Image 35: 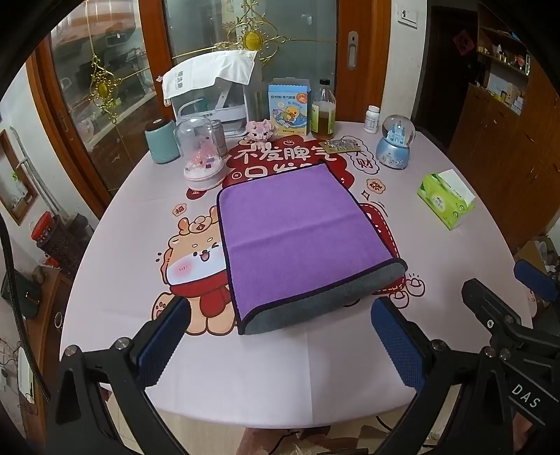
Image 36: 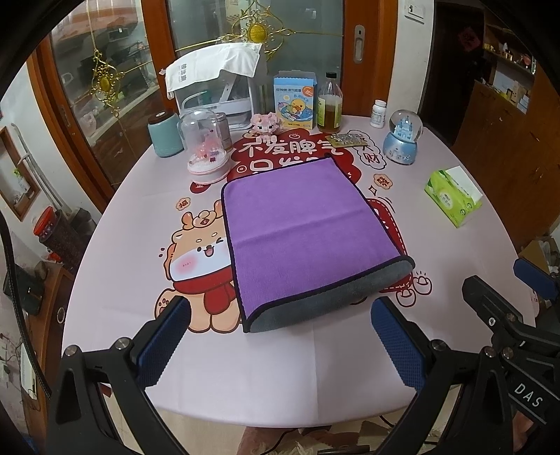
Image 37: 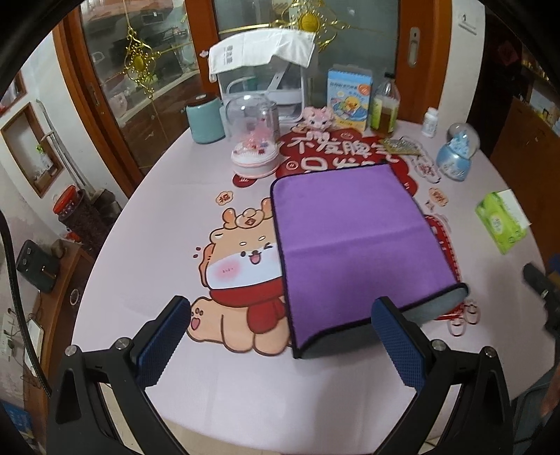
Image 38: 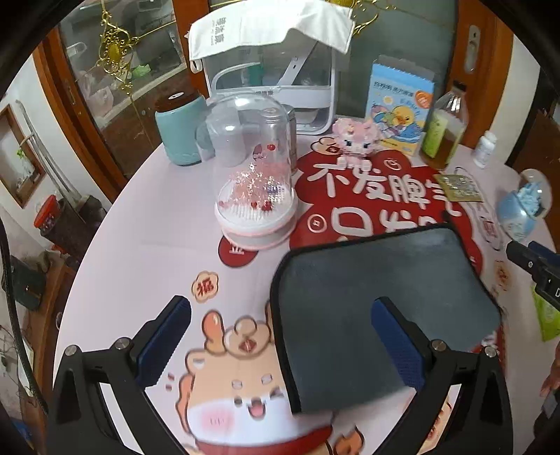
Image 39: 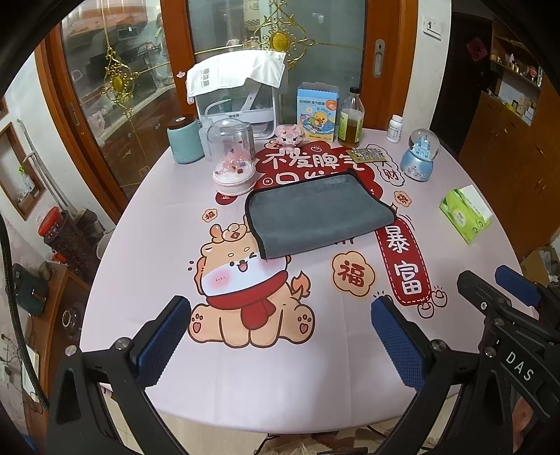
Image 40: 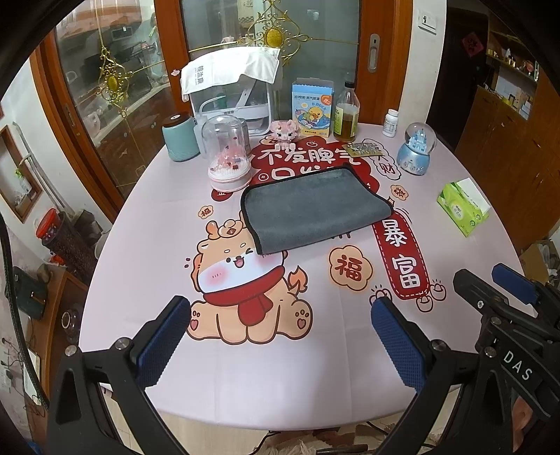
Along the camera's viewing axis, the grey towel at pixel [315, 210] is 43.5 centimeters out.
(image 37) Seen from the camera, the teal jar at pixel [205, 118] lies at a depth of 49.7 centimeters.
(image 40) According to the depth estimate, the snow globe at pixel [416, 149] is 47.5 centimeters from the camera.
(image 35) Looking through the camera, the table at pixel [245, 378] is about 25.3 centimeters away.
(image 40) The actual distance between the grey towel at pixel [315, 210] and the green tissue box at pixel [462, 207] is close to 37.4 centimeters.
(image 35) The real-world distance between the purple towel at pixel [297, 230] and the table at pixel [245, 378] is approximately 27.0 centimeters.
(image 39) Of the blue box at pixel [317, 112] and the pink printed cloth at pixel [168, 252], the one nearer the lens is the pink printed cloth.
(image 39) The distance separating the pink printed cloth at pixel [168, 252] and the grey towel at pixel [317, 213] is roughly 32.2 centimeters.
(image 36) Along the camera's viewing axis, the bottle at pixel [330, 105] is 52.6 centimeters out.
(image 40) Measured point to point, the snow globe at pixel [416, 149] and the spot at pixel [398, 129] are 32.4 centimeters apart.
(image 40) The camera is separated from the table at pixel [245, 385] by 25.9 centimeters.
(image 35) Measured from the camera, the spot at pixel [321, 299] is 29.9 centimeters away.
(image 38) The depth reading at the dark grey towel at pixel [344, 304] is 21.9 centimeters.
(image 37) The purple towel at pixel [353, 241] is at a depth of 33.4 centimeters.
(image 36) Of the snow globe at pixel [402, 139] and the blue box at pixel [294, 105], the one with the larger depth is the blue box.
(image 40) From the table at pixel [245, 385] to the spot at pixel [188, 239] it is 29.9 centimeters.
